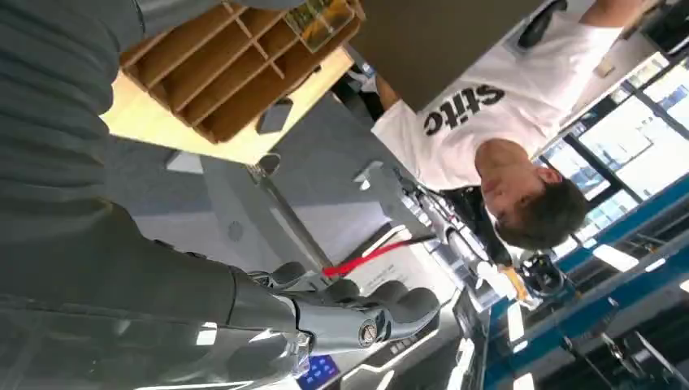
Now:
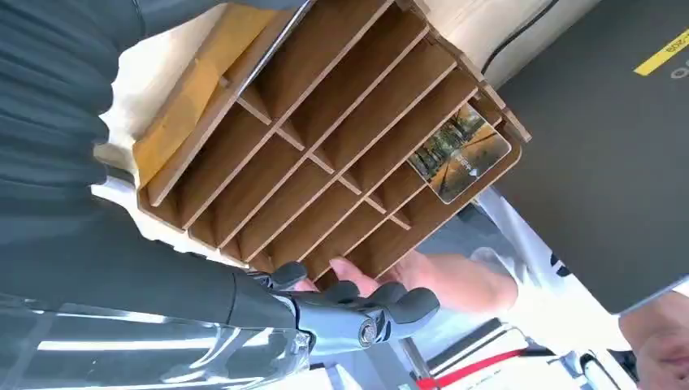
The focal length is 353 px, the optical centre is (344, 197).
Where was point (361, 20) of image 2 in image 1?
out of view
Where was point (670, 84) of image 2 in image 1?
out of view
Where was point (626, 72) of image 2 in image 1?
out of view
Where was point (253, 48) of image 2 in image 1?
out of view
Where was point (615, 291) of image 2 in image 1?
[419, 100]
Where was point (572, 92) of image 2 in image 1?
out of view
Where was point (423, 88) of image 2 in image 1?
out of view
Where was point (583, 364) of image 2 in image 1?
[448, 235]
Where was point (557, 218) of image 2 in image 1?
[390, 62]
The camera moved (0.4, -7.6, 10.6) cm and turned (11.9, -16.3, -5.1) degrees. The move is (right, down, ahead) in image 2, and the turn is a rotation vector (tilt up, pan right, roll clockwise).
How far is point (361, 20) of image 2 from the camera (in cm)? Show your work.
Same point in image 1: out of view, so can't triangulate
Depth ≈ 18.5 cm
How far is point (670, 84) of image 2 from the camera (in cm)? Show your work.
Same point in image 1: out of view, so can't triangulate
Depth ≈ 26.0 cm
